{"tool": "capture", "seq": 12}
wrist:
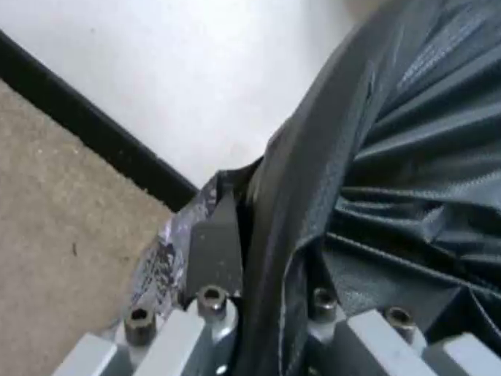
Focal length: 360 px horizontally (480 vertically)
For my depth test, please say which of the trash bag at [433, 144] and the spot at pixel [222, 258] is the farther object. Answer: the trash bag at [433, 144]
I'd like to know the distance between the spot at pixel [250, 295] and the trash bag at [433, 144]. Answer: around 10.3 cm
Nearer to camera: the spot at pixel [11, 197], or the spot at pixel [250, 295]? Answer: the spot at pixel [250, 295]
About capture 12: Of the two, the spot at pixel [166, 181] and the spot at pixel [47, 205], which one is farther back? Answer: the spot at pixel [166, 181]
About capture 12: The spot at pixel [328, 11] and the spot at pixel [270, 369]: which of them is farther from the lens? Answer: the spot at pixel [328, 11]
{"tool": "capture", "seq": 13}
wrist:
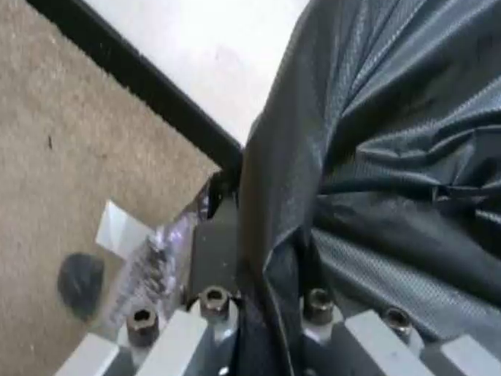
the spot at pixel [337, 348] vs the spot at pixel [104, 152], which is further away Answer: the spot at pixel [104, 152]
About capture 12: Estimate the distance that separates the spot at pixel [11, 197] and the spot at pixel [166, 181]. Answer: around 22.2 cm
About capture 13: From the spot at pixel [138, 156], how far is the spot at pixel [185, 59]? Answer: around 13.0 cm
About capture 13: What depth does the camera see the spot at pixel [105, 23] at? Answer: around 50.4 cm
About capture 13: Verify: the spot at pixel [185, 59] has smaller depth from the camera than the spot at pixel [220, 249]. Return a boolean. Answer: false
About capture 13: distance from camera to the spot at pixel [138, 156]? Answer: around 52.8 cm
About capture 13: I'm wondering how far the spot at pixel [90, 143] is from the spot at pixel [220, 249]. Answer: around 42.0 cm
